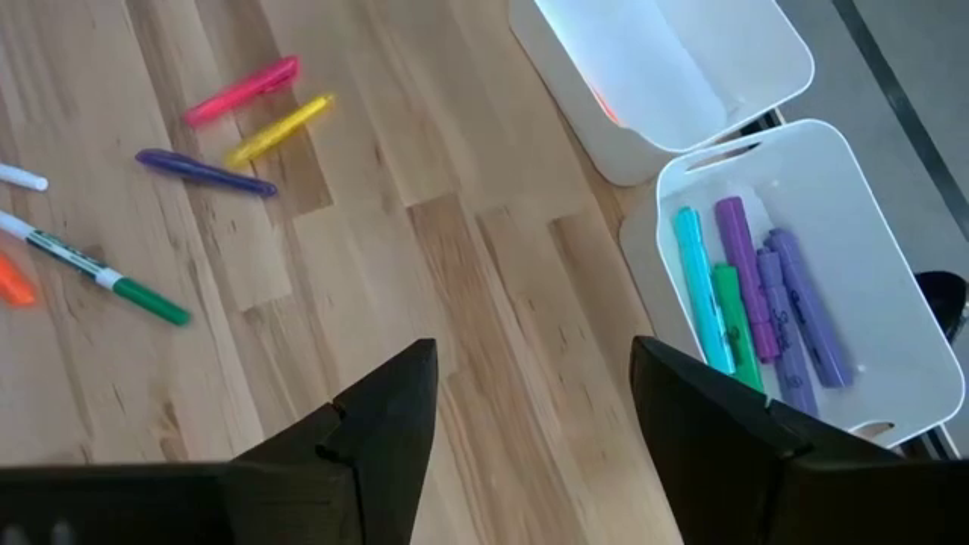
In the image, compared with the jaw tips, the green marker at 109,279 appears higher.
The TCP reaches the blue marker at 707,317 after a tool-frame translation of 13.7 centimeters right, 9.0 centimeters down and 20.8 centimeters forward.
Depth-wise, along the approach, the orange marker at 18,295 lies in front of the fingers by 17.2 centimeters.
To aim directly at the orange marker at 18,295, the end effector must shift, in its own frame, down.
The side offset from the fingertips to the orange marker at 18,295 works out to 29.5 centimeters left.
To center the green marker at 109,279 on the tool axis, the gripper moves 24.7 centimeters left and 5.3 centimeters down.
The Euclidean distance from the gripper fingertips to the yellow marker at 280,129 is 29.7 centimeters.
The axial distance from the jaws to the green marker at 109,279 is 18.3 centimeters.
